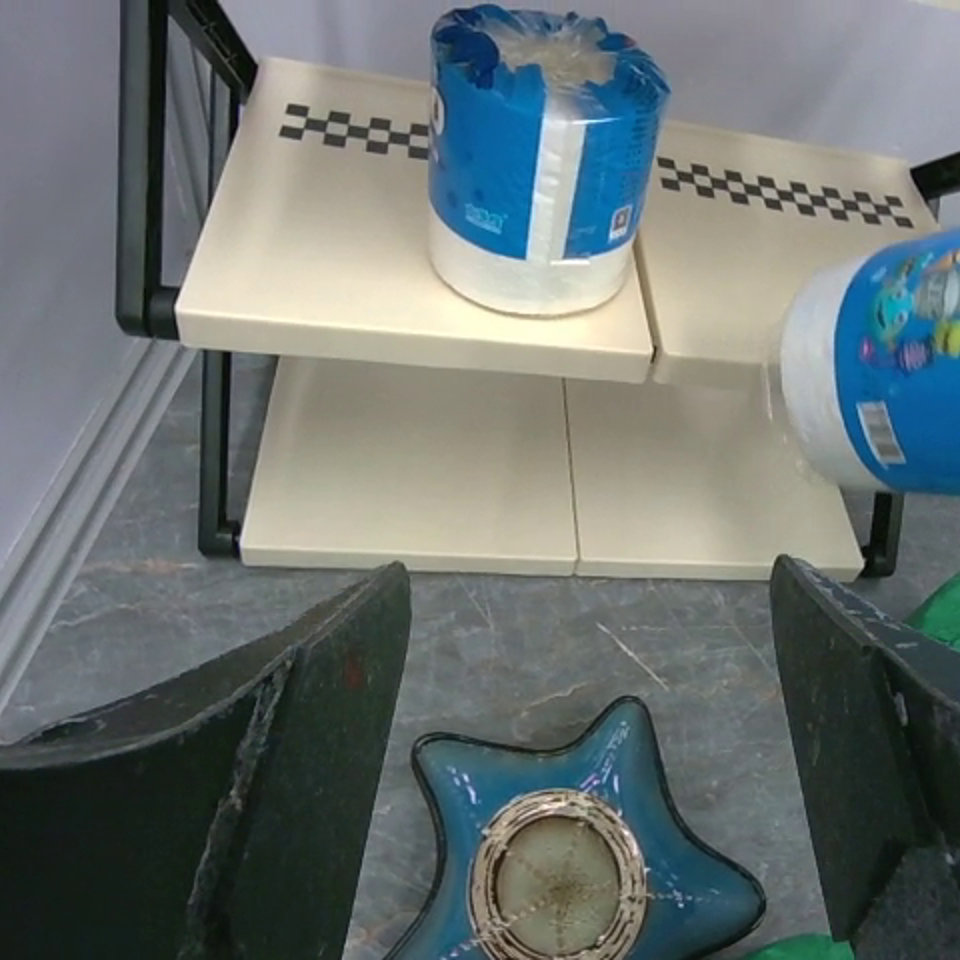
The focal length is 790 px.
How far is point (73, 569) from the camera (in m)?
0.508
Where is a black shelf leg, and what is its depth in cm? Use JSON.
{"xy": [217, 531], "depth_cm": 51.6}
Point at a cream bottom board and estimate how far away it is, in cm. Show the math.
Pixel: (421, 469)
Endpoints: (259, 461), (802, 478)
Span in the image = sqrt((802 - 259)**2 + (478 - 461)**2) = 543 px
Actual span ~ 42.4 cm
Distance = focal length * actual span / span in the image = 790 * 42.4 / 543 = 61.7 cm
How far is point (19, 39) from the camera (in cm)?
47.1
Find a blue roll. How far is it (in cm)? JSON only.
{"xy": [551, 101], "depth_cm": 32.1}
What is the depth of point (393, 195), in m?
0.443
